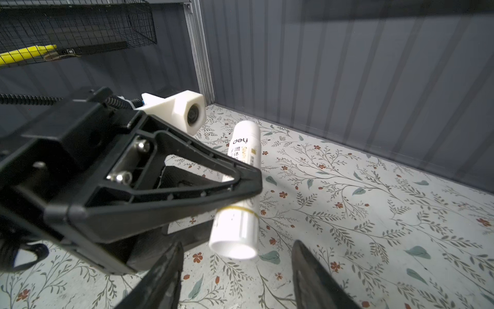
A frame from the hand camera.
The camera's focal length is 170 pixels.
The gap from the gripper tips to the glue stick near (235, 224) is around 2 centimeters.
